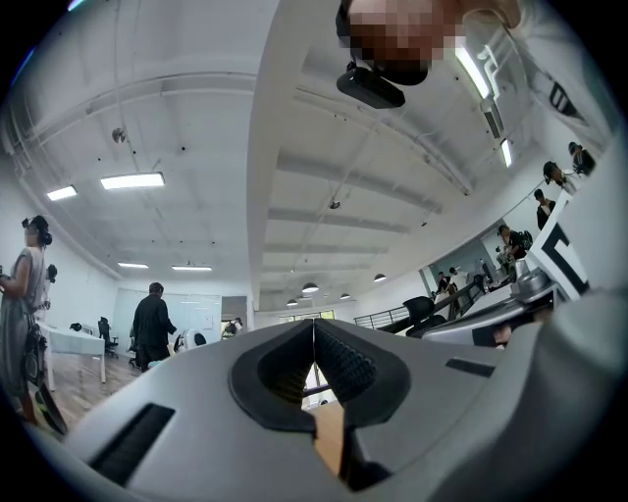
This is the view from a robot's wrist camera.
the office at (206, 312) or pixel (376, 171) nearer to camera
pixel (376, 171)
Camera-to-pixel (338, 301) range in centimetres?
773
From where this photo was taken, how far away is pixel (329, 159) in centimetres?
259
